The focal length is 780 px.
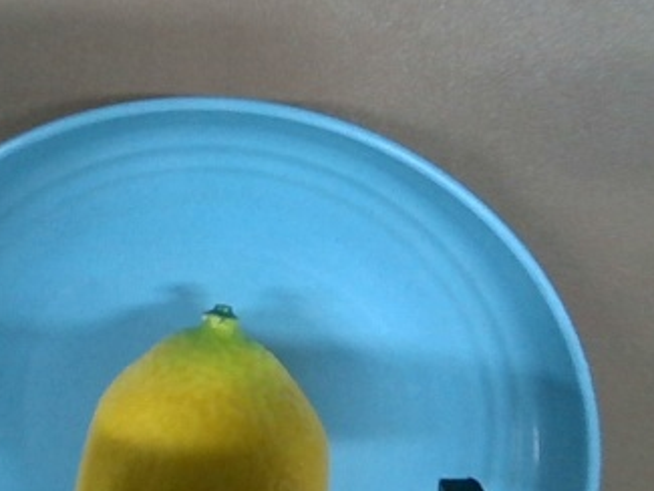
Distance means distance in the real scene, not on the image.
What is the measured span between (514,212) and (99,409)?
0.114 meters

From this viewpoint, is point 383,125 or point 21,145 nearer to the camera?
point 21,145

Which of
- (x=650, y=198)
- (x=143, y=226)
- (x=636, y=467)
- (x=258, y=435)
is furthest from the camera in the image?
(x=636, y=467)

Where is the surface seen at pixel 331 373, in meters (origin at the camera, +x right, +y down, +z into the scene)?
(0.001, 0.033, 0.204)

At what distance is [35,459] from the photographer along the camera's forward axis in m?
0.203

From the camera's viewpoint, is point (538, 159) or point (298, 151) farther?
point (538, 159)

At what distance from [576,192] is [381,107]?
5.6cm

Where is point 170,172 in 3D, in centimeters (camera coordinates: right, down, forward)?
(-3.7, -1.7, 18.2)

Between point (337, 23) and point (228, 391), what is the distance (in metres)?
0.092

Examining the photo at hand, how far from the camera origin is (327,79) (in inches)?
7.60

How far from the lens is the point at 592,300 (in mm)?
215

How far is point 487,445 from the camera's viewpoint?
0.688 feet

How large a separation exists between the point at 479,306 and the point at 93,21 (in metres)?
0.118

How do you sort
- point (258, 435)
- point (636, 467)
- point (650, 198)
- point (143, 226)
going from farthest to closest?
point (636, 467) → point (650, 198) → point (143, 226) → point (258, 435)

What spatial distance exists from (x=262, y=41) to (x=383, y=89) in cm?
3.2

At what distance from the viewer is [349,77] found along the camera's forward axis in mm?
194

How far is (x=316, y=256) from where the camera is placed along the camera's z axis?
19.5 centimetres

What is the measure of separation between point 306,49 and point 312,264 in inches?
2.10

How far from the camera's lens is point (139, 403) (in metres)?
0.163

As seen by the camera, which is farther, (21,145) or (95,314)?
(95,314)

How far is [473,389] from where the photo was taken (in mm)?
206

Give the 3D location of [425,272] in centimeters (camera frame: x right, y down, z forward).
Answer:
(2.4, 0.6, 19.6)

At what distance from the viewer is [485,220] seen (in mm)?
179
